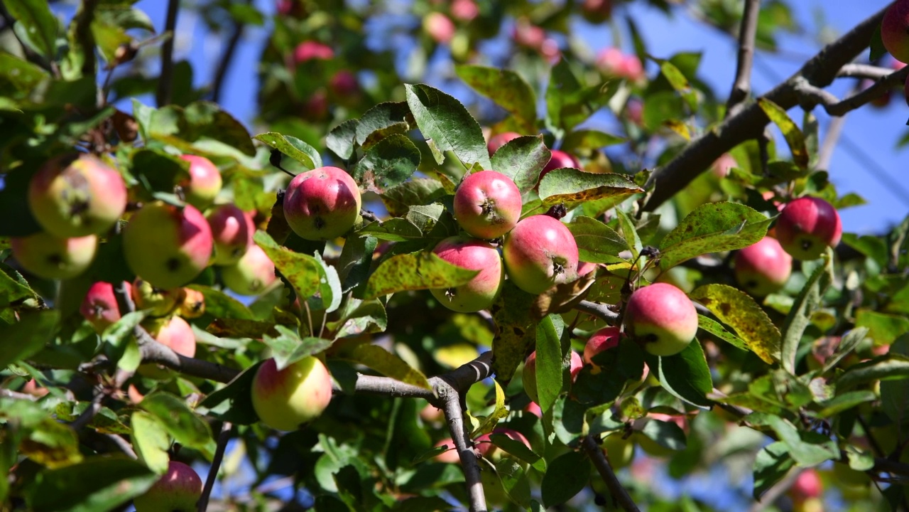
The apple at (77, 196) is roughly 48 millimeters across.
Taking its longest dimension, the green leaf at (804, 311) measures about 72 millimeters.
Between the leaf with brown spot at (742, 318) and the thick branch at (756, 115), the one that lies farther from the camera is the thick branch.
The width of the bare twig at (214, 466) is 5 millimeters.
